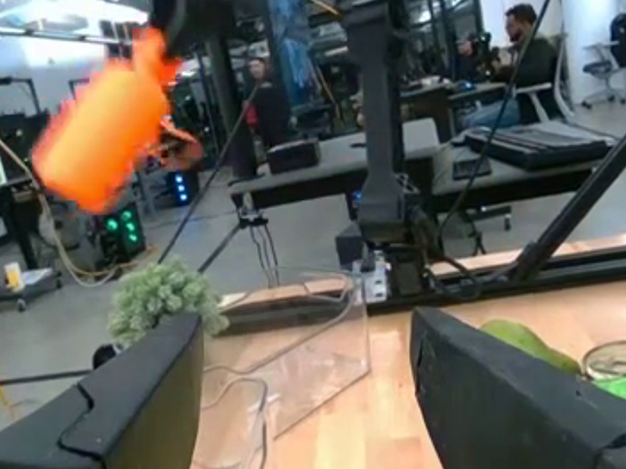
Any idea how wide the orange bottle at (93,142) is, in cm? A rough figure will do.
8 centimetres
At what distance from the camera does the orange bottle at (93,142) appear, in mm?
531 millimetres
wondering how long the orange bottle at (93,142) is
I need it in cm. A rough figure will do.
17 centimetres
